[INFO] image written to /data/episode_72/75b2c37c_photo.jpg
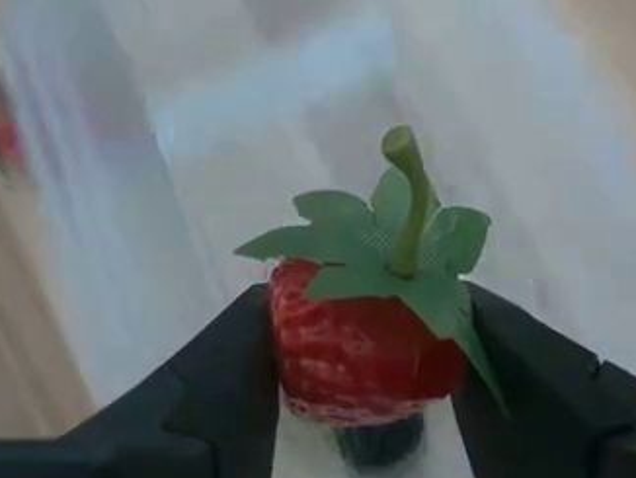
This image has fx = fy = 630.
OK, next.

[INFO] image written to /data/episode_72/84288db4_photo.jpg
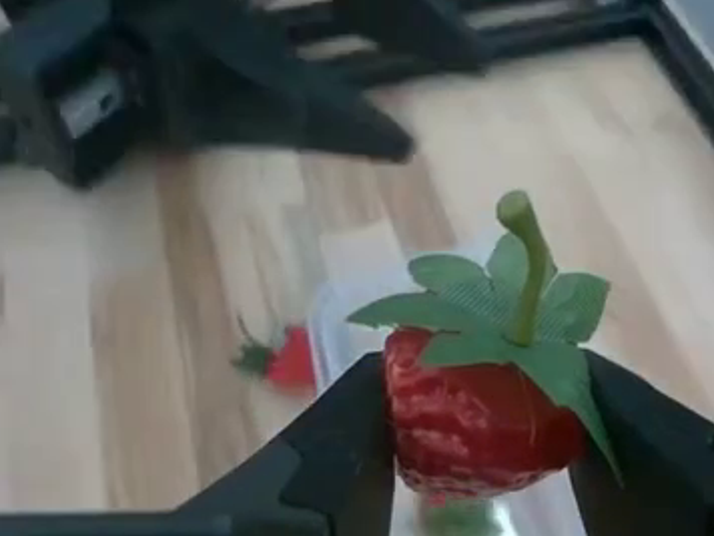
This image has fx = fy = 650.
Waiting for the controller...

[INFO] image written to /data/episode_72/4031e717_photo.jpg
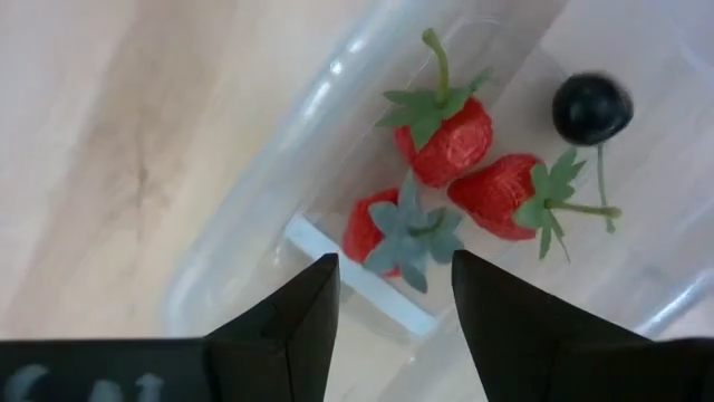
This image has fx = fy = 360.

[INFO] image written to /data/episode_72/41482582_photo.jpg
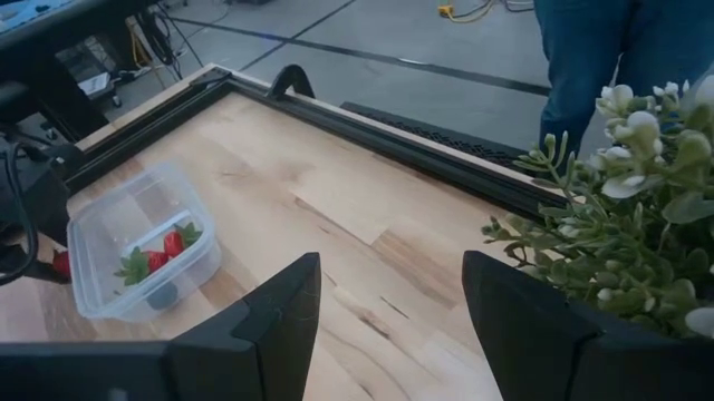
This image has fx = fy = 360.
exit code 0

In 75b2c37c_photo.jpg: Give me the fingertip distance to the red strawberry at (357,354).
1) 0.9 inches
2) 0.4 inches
1
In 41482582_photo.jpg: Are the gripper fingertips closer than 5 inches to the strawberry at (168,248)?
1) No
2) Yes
1
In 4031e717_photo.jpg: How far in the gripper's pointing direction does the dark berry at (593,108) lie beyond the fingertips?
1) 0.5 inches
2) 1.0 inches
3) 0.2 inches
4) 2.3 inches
2
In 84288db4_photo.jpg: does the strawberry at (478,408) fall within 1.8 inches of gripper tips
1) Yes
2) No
1
